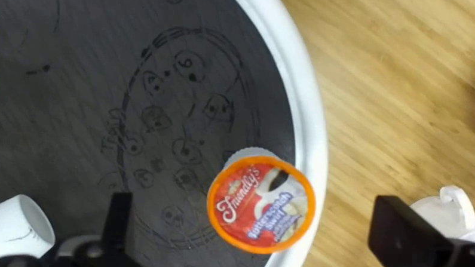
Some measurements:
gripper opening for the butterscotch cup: 5.0cm
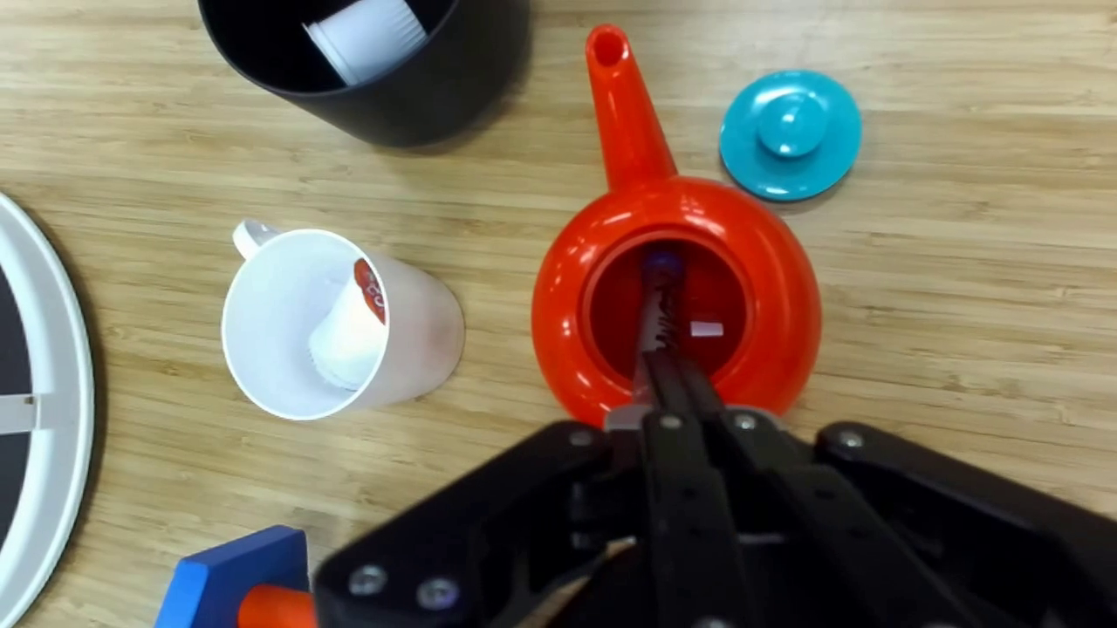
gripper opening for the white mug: 6.8cm
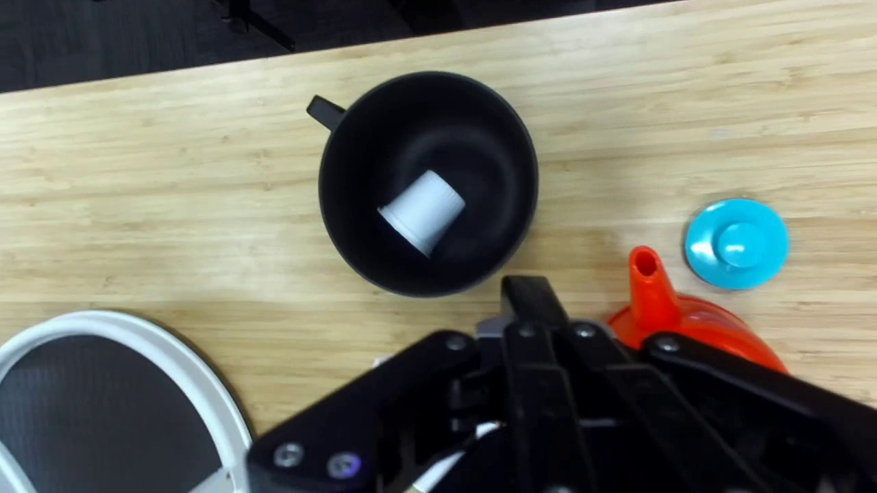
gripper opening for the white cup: 4.7cm
